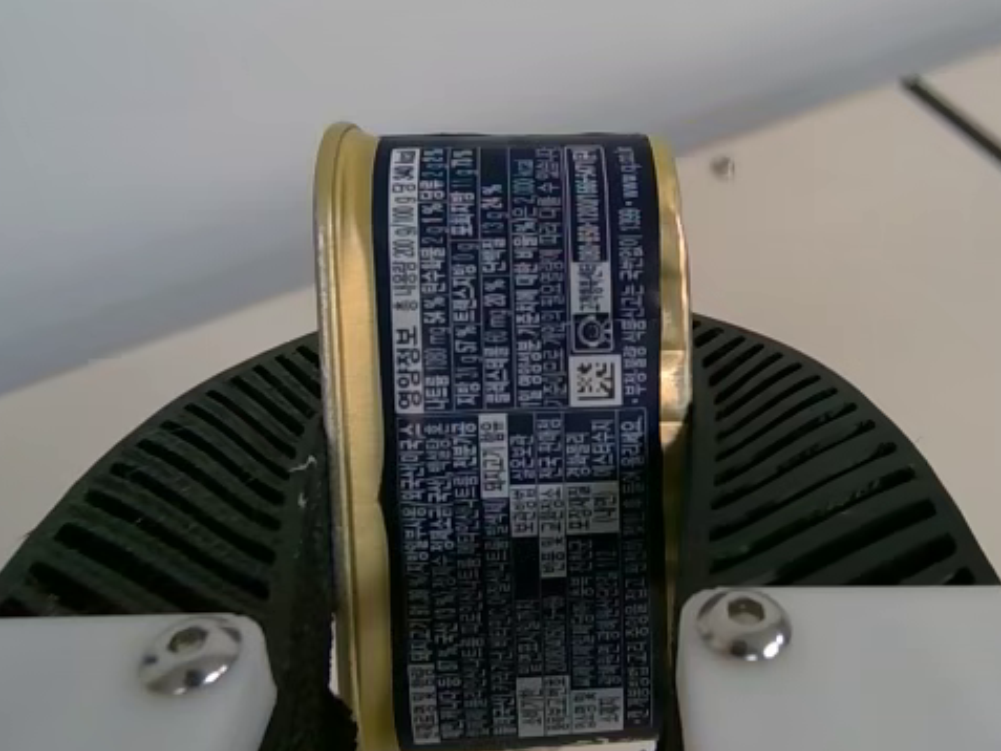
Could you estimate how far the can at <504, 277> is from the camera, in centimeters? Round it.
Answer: 10
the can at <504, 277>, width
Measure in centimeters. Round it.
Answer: 4
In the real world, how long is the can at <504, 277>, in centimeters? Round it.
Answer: 8
